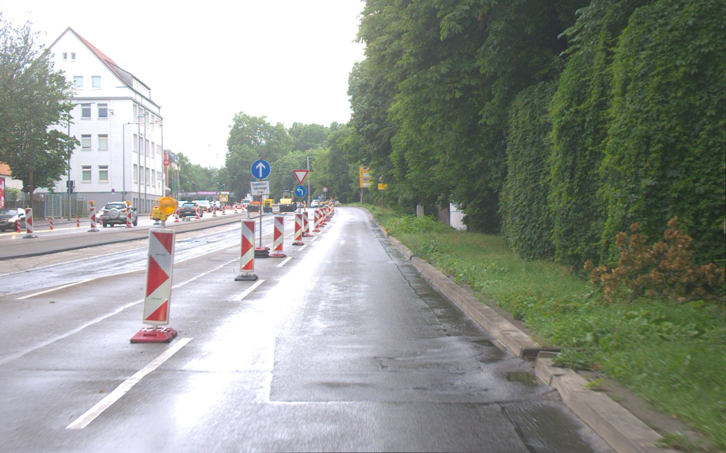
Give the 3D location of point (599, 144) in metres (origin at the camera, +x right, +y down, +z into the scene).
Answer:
(4.14, -1.33, 22.42)

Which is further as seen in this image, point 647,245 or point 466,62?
point 466,62

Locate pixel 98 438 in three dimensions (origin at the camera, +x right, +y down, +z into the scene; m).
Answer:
(-1.72, 1.41, 8.48)

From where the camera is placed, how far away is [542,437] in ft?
28.2

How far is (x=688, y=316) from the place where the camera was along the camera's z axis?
14.5m

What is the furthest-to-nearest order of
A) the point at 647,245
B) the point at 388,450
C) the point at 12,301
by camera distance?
the point at 12,301
the point at 647,245
the point at 388,450

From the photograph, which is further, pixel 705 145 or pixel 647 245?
pixel 705 145

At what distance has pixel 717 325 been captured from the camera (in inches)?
567

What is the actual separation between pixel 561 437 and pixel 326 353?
192 inches

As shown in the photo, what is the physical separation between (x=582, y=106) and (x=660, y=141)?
4.86 m

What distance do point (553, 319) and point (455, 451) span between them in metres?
6.73

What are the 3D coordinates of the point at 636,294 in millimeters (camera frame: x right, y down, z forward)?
(3669, 957, 17231)

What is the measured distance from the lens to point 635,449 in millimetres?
7728

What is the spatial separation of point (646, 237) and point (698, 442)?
9.51 m

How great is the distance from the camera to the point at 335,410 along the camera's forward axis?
9675 mm

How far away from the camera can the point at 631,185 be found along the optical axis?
18.5 m

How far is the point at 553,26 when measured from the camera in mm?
30960

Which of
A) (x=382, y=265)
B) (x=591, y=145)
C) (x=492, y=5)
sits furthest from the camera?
(x=382, y=265)

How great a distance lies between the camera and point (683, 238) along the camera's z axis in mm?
16658

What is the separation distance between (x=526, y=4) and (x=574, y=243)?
8.28 metres

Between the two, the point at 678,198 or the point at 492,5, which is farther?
the point at 492,5

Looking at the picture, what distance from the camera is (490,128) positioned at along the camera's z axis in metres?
34.5

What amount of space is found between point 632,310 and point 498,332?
161cm
